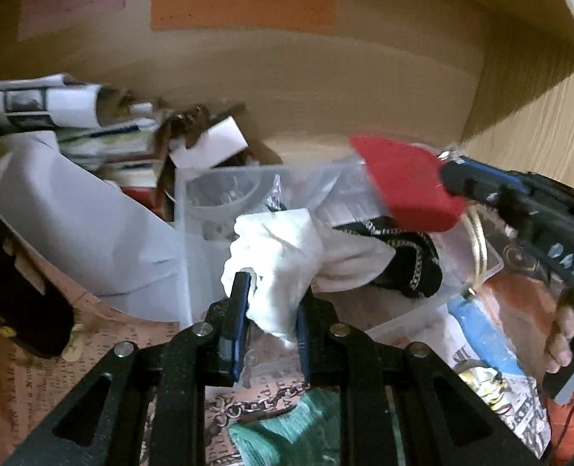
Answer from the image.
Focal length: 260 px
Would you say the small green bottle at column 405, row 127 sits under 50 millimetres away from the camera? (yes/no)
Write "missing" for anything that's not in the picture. missing
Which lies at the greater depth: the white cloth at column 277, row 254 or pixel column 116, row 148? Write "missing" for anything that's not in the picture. pixel column 116, row 148
